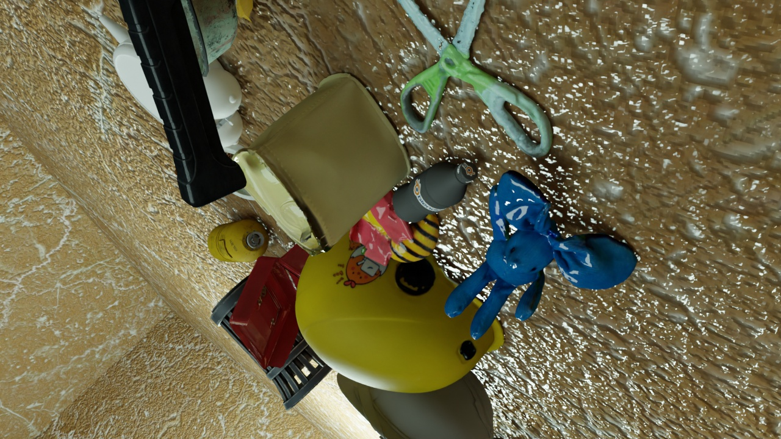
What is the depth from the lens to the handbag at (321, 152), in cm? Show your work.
Edge pixels: (266, 213), (384, 113)
True span across the view ≈ 13.0 cm
Span in the image = √((384 − 266)² + (213 − 113)²) = 155 px
Focal length ≈ 560 px
Distance = focal length × true span / span in the image = 560 × 13.0 / 155 = 47.0 cm
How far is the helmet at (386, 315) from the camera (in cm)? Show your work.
Edge pixels: (297, 321), (500, 323)
True span across the view ≈ 22.9 cm
Span in the image = √((500 − 297)² + (323 − 321)²) = 203 px
Distance = focal length × true span / span in the image = 560 × 22.9 / 203 = 63.2 cm
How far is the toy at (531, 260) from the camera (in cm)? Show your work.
Edge pixels: (492, 187), (626, 278)
True span across the view ≈ 12.4 cm
Span in the image = √((626 − 492)² + (278 − 187)²) = 162 px
Distance = focal length × true span / span in the image = 560 × 12.4 / 162 = 42.9 cm
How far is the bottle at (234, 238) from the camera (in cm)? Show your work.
Edge pixels: (207, 240), (268, 240)
True span across the view ≈ 10.2 cm
Span in the image = 268 − 207 = 61 px
Distance = focal length × true span / span in the image = 560 × 10.2 / 61 = 93.6 cm
